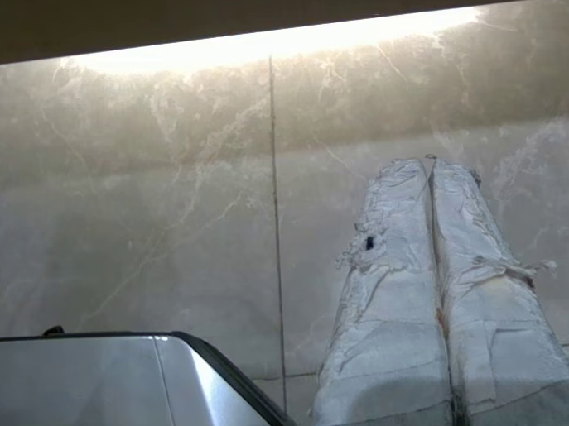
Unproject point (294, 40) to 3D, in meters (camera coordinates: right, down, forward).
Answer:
(0.018, -0.278, 0.861)

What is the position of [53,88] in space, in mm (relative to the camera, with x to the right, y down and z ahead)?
(-367, -203, 932)

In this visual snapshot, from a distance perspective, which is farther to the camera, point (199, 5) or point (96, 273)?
point (96, 273)

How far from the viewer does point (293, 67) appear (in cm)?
84.5

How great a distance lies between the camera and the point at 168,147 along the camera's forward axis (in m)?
0.850

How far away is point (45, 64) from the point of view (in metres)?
0.953

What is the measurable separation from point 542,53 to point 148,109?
0.627m

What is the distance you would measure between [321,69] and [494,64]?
0.271 m

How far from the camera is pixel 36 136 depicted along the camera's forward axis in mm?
910

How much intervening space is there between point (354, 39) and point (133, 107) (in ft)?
1.198

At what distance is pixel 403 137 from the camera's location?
76.8 centimetres

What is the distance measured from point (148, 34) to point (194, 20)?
6.2 centimetres

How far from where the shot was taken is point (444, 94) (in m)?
0.777

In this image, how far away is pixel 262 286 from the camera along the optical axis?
2.443ft

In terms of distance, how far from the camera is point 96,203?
0.847m

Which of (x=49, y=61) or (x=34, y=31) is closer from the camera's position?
(x=34, y=31)

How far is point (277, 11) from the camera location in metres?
0.616

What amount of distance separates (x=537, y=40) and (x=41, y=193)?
80.2cm

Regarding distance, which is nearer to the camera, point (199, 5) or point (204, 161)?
point (199, 5)

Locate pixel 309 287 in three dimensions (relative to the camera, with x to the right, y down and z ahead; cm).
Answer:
(3.6, 10.3, 72.9)

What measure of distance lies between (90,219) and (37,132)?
0.186 meters
